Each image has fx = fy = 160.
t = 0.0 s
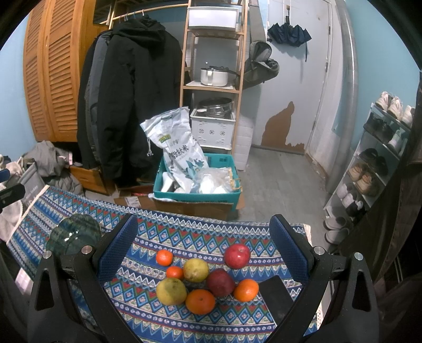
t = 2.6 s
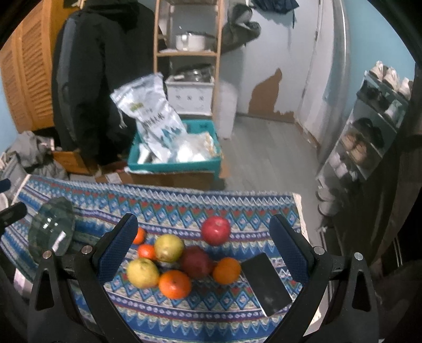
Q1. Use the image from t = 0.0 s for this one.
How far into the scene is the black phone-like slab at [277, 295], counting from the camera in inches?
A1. About 11.7 in from the camera.

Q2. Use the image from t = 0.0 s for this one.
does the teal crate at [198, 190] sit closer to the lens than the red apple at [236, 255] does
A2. No.

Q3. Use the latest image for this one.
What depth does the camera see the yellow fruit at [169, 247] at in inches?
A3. The camera is 11.9 in from the yellow fruit at [169, 247].

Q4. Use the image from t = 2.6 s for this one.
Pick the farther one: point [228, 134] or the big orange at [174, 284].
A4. Point [228, 134] is further.

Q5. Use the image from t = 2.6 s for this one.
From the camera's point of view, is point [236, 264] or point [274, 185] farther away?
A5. point [274, 185]

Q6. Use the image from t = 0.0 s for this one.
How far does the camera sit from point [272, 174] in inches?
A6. That's 53.3 in.

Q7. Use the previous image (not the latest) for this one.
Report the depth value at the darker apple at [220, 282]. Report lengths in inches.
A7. Roughly 12.0 in.

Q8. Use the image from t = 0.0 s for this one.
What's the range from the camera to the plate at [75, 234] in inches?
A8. 15.6 in or so.

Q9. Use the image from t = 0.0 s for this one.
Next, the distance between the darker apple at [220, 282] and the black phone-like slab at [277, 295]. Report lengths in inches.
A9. Best guess: 6.7 in.

